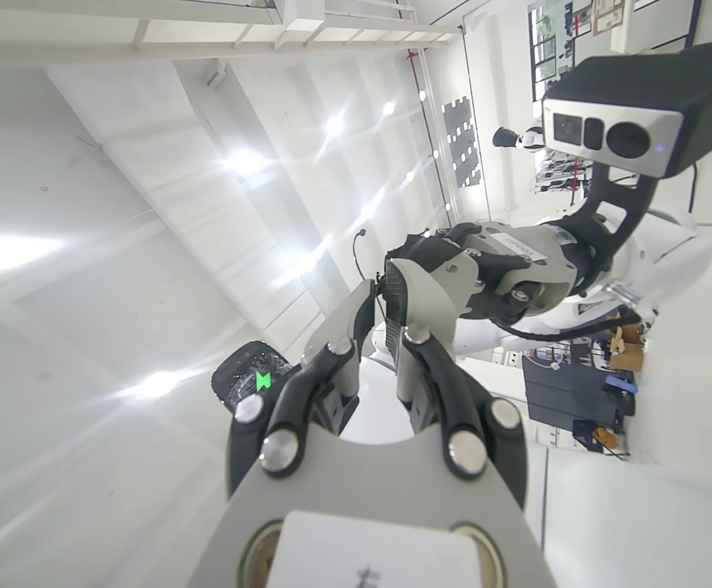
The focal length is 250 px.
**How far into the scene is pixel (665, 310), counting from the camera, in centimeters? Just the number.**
192.6

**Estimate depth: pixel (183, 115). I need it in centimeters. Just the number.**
218.7

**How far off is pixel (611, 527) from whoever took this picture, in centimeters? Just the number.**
21.5

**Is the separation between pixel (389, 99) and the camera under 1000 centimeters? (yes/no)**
yes

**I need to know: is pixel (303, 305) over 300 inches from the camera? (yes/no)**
no

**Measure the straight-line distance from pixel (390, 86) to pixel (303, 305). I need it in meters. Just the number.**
4.599

